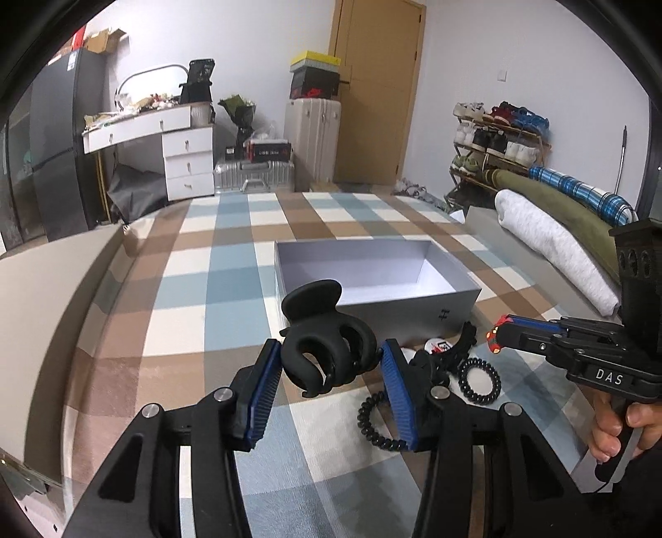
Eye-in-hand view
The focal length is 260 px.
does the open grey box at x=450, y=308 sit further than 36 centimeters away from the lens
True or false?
false
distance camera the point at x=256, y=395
roughly 7.9 centimeters
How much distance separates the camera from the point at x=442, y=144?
roughly 176.9 centimeters
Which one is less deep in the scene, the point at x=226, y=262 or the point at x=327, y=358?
the point at x=327, y=358
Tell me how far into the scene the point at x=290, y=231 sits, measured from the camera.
roughly 39.8 centimeters
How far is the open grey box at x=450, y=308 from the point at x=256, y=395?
roughly 19.1 centimeters
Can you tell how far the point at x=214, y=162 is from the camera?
roughly 137.7 centimeters
